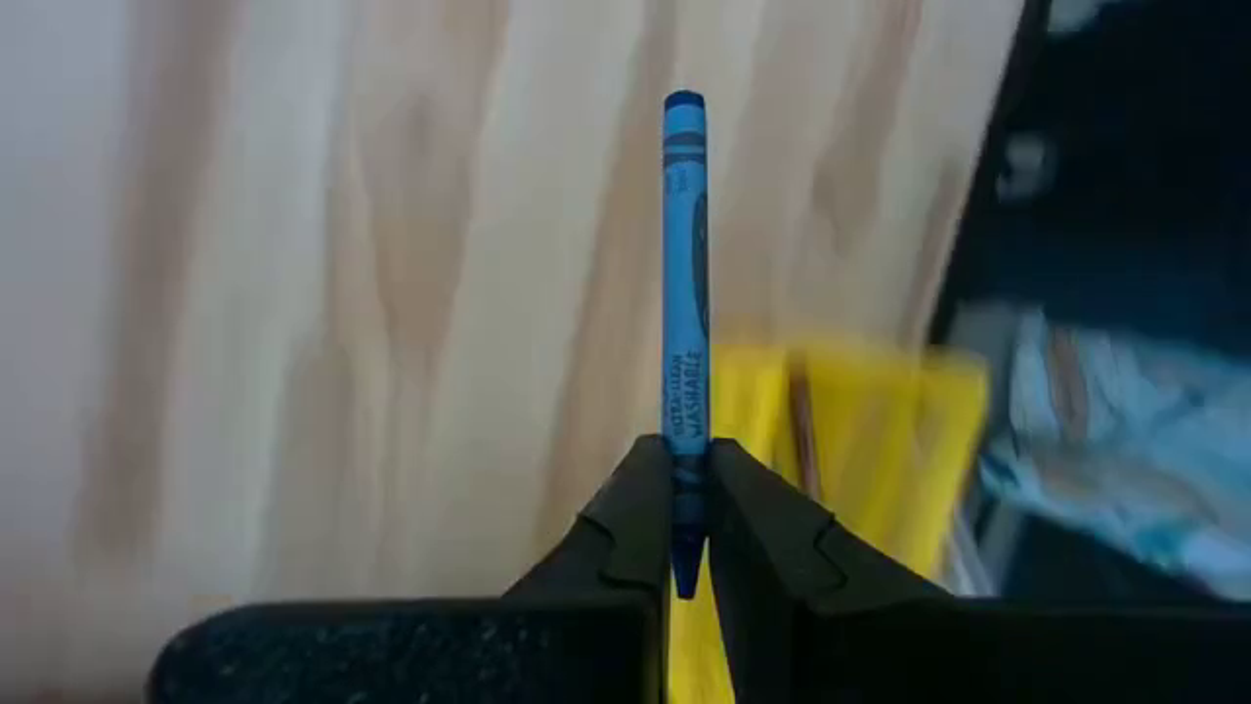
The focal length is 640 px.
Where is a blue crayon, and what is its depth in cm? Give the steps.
Position in the image: (683, 313)
Opposite edges: (686, 90), (686, 599)
Size in pixels = 599 - 90 = 509 px
Real size: about 7.8 cm
Distance = focal length * real size / size in pixels = 640 * 7.8 / 509 = 9.8 cm
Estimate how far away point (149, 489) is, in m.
0.176
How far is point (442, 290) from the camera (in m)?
0.199
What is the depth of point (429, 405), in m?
0.207
